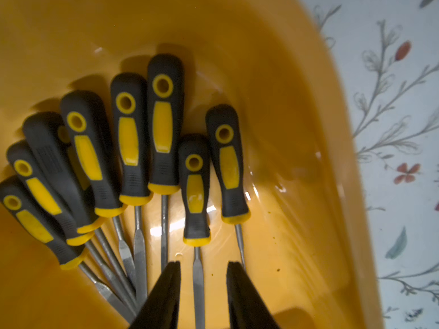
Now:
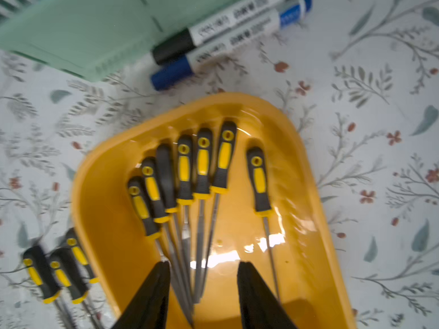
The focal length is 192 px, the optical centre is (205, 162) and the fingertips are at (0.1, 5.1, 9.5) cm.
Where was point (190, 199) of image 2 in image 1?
[117, 207]
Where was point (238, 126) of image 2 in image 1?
[190, 63]
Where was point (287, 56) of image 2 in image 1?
out of view
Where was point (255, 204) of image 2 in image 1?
[222, 207]
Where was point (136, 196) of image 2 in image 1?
[20, 211]
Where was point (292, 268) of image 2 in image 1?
[285, 276]
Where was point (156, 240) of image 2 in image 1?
[80, 265]
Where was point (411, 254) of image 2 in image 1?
out of view
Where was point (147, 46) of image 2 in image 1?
out of view
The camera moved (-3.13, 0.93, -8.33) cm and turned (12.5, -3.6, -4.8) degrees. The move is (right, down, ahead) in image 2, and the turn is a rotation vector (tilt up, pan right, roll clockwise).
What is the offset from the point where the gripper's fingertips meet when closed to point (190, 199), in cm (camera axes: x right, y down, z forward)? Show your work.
In image 1: (117, 207)
Lens distortion: small
Without the rotation = (117, 207) rotated by (-12.5, 3.6, 4.8) degrees = (120, 245)
Disparity in x = 120 - 190 = -70 px
Pixels from centre = 120 - 205 = -85 px
Depth = (focal length * move right - pixels from centre * move ahead) / disparity = (192 * (-3.13) - (-85) * (-8.33)) / (-70) = (-600.96 - 708.05) / (-70) = -1309.01 / (-70) = 18.7 cm
Right of the camera ≈ -1.4 cm
Down from the camera ≈ 3.3 cm
Offset = (right, down, depth) - fingertips = (-1.4, 3.3, 18.7) - (0.1, 5.1, 9.5) = (-1.5, -1.8, 9.2) cm
Would closing now pinch that exact spot? no
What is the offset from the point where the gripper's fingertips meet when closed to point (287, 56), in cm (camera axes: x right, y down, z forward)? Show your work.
In image 1: out of view, so can't triangulate
Depth ≈ 17.3 cm
Right of the camera ≈ 7.4 cm
Down from the camera ≈ -9.0 cm
Offset = (right, down, depth) - fingertips = (7.4, -9.0, 17.3) - (0.1, 5.1, 9.5) = (7.3, -14.1, 7.8) cm
Would closing now pinch that exact spot? no
